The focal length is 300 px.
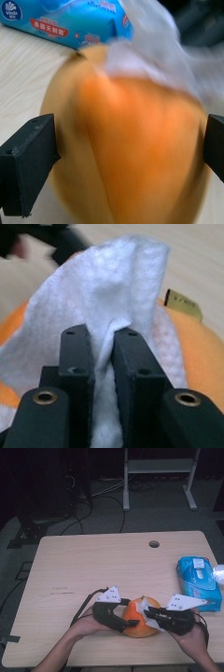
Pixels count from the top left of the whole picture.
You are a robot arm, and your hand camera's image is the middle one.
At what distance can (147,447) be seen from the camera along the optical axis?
0.08 m

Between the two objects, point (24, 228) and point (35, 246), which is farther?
point (35, 246)

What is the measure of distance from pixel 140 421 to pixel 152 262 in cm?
6.7

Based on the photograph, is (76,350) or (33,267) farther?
(33,267)

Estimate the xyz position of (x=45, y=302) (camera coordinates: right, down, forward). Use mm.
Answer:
(-24, -12, 103)

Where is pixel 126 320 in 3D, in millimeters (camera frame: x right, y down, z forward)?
(4, -5, 102)

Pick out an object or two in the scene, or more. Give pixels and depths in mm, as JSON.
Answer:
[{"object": "white tissue", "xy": [108, 280], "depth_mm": 100}, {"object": "fruit", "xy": [212, 369], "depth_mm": 119}]

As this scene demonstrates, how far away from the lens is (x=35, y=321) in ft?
0.34

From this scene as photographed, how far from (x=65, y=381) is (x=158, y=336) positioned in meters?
0.05

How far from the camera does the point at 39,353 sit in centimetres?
10.9

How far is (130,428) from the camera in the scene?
76 millimetres

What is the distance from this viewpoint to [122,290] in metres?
0.10

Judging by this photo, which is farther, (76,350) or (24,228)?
(24,228)

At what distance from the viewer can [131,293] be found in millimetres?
110

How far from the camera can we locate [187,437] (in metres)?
0.06

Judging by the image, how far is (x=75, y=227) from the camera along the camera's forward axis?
1.331ft

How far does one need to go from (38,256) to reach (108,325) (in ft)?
0.93

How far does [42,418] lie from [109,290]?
0.05 metres
